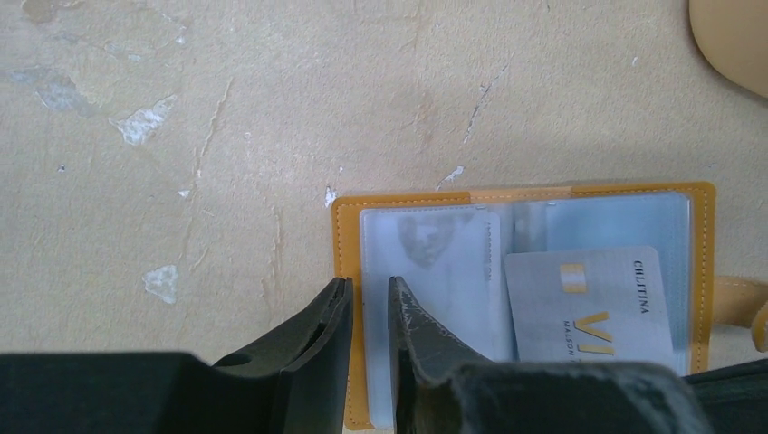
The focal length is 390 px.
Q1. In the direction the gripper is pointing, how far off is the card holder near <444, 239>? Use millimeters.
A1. 22 mm

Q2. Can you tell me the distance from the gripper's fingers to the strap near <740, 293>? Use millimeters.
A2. 158 mm

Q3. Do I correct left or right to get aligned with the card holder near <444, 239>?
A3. right

